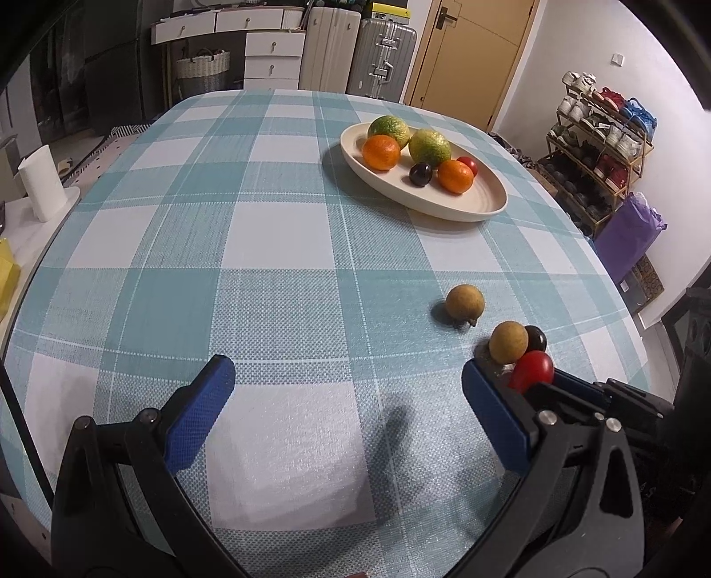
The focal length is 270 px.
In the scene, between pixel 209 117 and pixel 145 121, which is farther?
pixel 145 121

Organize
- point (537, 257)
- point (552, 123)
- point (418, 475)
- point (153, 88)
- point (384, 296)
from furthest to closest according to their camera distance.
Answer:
point (552, 123) > point (153, 88) > point (537, 257) > point (384, 296) > point (418, 475)

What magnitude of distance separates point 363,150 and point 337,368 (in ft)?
0.906

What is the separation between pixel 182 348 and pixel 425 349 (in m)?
0.177

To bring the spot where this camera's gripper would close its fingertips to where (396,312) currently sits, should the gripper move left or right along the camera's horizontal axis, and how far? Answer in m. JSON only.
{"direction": "right", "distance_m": 0.037}

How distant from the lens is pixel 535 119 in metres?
2.122

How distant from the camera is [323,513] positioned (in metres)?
0.114

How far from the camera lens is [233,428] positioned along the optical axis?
13.6cm

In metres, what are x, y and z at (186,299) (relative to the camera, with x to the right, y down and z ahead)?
(-0.125, 0.015, 0.184)

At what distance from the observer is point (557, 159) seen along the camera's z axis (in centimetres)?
168.2

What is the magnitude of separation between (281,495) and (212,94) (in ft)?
2.526

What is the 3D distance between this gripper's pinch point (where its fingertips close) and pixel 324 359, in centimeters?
5.4

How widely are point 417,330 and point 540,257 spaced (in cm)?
25.1

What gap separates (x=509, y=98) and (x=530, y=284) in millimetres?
3557

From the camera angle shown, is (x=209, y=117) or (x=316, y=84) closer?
(x=209, y=117)

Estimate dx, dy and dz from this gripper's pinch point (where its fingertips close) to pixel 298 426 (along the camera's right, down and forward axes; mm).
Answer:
(-31, 55, 16)

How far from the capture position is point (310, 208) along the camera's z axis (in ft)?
0.902

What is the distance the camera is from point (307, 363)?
6.86 inches

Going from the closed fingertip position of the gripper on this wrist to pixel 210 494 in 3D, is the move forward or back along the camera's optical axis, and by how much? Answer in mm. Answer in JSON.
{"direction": "back", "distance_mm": 25}

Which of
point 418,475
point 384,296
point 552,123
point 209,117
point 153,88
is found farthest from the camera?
point 552,123

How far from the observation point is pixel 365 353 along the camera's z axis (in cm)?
18.7

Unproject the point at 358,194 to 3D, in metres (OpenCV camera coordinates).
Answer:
(0.011, -0.097, 0.308)

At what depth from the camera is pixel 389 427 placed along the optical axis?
0.155 m

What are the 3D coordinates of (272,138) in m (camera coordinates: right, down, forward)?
(-0.118, -0.216, 0.371)

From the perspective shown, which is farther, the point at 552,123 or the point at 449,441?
the point at 552,123

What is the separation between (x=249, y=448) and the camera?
0.131m

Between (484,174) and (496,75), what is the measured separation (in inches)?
126.28
